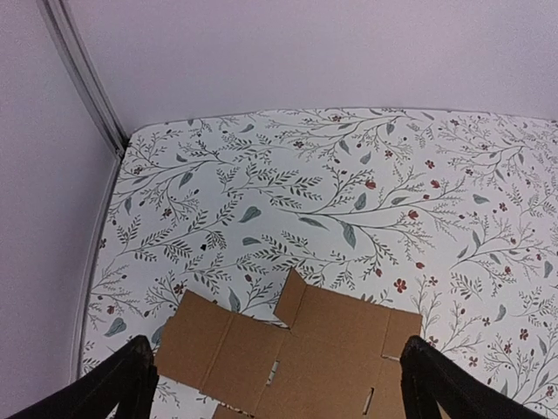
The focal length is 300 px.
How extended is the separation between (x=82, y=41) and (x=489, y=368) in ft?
2.347

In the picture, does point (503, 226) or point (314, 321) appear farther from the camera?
point (503, 226)

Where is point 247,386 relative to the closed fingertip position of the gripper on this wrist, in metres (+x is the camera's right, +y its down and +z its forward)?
(-0.031, 0.136, 0.177)

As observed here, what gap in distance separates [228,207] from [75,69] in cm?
33.1

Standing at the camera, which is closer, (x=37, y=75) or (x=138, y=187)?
(x=37, y=75)

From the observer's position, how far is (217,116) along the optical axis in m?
0.504

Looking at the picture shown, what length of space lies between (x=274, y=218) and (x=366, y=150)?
0.187 meters

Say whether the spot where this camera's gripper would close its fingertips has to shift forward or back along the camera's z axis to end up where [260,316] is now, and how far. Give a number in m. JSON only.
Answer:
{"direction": "forward", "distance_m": 0.222}

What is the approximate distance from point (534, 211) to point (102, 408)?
573 mm

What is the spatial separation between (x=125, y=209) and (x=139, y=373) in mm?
368

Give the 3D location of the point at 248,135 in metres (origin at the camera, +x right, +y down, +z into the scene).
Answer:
(-0.046, -0.112, 0.472)

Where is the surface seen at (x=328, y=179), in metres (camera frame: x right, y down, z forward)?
(0.073, -0.036, 0.417)

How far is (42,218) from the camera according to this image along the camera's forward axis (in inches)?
12.00

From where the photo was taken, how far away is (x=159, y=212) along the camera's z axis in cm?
39.6

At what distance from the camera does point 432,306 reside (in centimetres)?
30.7

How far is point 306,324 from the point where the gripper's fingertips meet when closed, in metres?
0.229

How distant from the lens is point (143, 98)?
454mm

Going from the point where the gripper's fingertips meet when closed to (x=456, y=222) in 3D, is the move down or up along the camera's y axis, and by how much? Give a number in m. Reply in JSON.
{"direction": "up", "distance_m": 0.028}

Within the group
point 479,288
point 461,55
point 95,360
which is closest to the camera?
point 95,360

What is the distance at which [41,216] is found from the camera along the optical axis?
11.95 inches

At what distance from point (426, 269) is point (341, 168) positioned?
0.612 ft

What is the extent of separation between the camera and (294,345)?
29.4 centimetres

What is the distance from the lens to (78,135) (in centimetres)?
39.5

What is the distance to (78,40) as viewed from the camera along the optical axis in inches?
13.19

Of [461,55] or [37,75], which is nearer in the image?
[37,75]

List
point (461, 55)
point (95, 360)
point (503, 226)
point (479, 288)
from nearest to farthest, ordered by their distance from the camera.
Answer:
point (95, 360)
point (479, 288)
point (503, 226)
point (461, 55)

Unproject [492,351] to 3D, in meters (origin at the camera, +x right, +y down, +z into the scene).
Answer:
(0.263, 0.179, 0.266)
